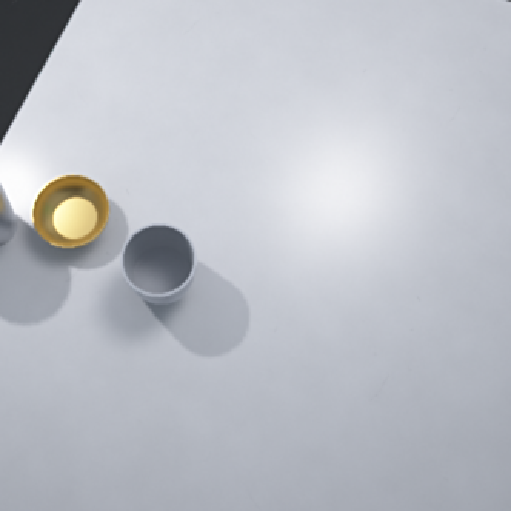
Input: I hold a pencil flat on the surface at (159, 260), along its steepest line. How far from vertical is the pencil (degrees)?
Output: 90°
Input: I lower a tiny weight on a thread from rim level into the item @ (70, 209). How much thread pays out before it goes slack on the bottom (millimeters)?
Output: 26 mm
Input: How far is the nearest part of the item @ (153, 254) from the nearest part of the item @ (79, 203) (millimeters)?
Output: 40 mm
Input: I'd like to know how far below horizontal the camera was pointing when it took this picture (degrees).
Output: 73°
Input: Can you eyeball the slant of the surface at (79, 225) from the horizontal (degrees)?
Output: 0°
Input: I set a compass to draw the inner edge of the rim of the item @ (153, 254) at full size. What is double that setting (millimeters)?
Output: 70 mm
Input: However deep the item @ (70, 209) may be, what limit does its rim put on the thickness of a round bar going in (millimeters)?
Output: 82 mm
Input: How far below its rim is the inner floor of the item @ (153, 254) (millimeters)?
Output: 62 mm
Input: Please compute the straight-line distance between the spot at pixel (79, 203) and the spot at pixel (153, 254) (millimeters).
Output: 105 mm
